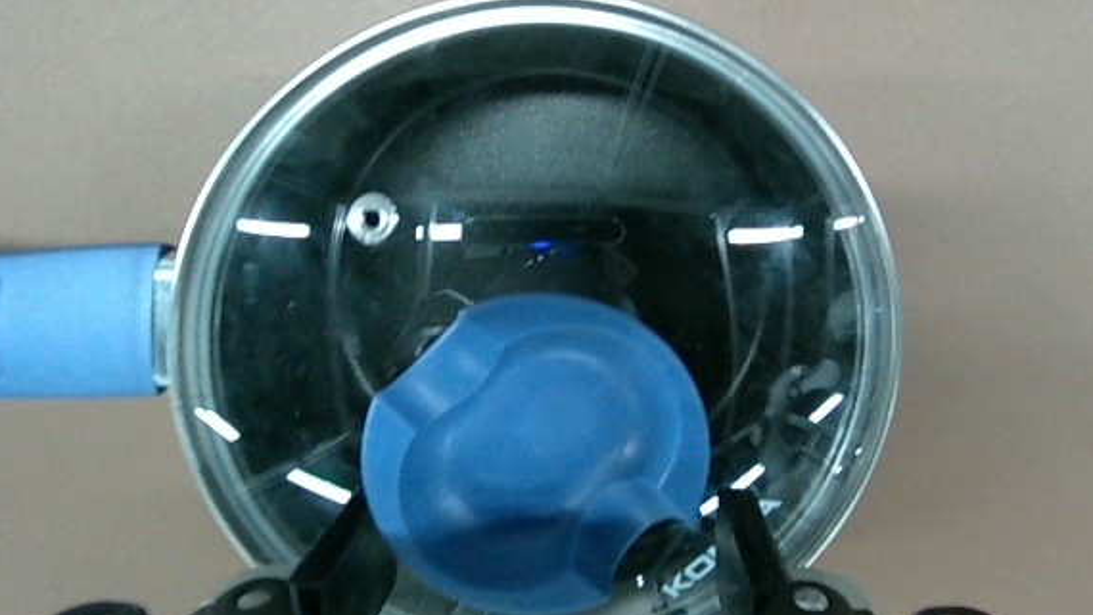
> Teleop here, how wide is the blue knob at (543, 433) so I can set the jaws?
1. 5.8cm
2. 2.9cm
1.
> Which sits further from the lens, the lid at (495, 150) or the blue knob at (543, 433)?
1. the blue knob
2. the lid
2.
